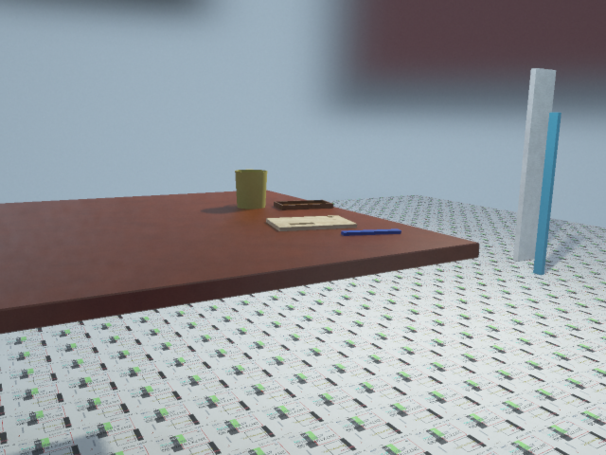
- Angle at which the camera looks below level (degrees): 11 deg
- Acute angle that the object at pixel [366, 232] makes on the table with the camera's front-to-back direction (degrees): 75 deg
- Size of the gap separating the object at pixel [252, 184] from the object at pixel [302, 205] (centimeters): 2.3 centimetres
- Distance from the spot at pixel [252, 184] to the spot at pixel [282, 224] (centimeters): 26.1 centimetres
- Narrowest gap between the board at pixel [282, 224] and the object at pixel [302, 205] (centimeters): 14.6 centimetres
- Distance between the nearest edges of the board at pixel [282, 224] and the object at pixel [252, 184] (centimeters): 18.2 centimetres
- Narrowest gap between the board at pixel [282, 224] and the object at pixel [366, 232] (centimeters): 5.6 centimetres
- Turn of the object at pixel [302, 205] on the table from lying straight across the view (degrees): 21 deg
